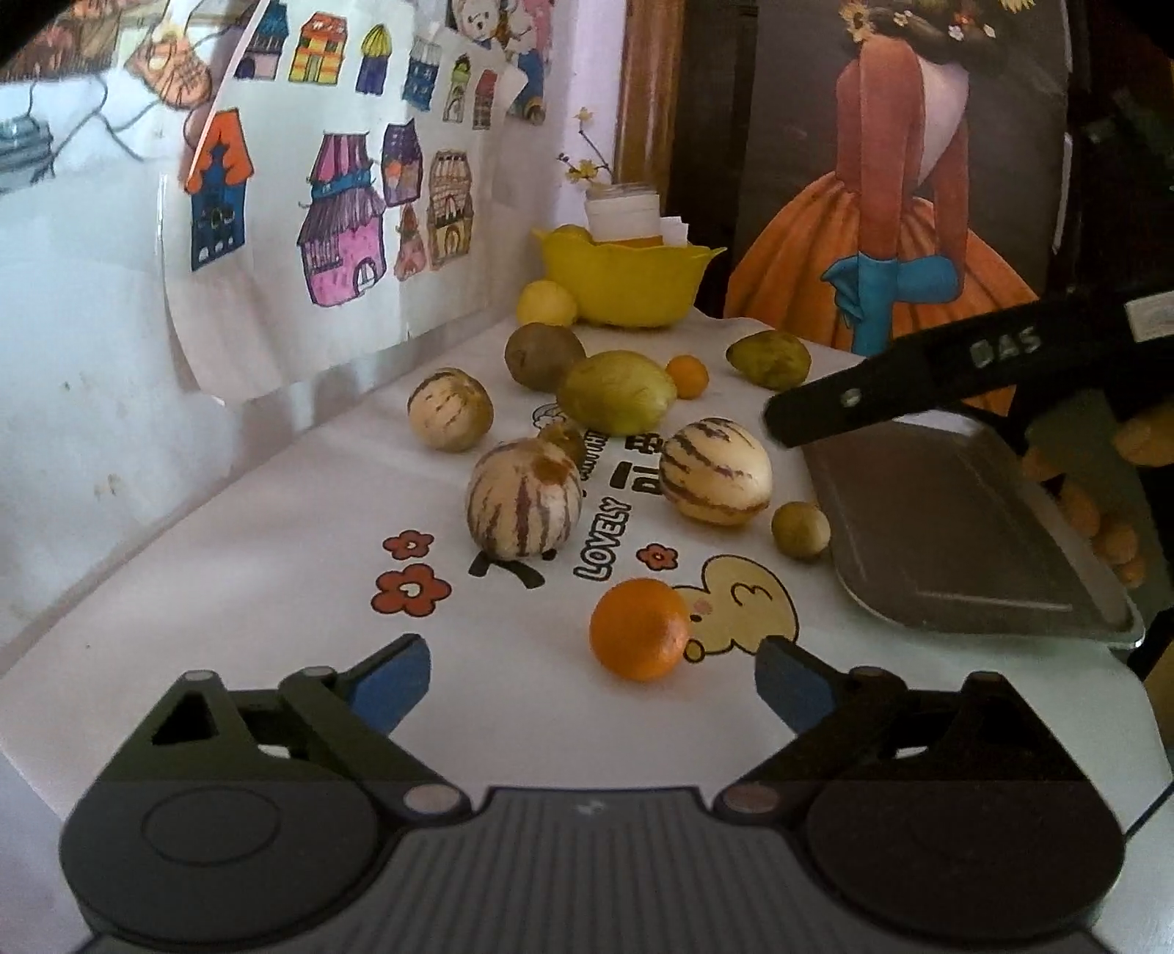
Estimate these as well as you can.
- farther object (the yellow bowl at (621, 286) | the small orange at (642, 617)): The yellow bowl.
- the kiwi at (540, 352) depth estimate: 0.370m.
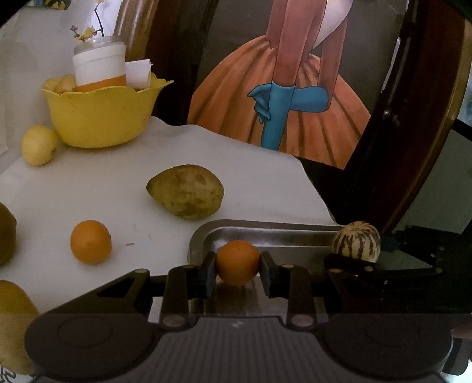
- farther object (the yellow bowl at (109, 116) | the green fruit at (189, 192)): The yellow bowl.
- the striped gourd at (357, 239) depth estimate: 0.171m.
